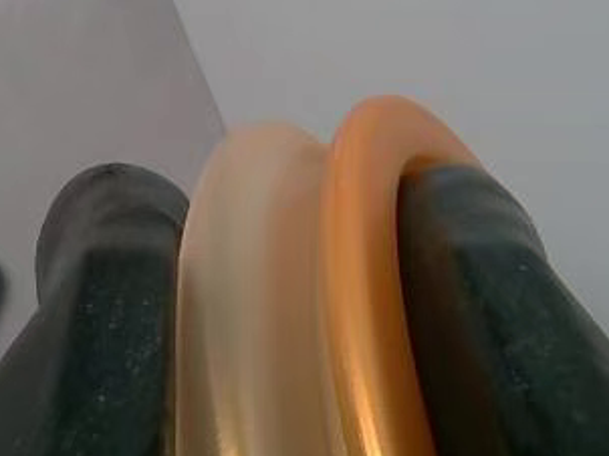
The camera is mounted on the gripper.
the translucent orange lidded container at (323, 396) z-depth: 6.8 cm
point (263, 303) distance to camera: 7.3 cm
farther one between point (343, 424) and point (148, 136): point (148, 136)
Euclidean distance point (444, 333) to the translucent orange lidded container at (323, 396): 1.1 cm
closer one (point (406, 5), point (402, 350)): point (402, 350)
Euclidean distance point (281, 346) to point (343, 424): 0.8 cm
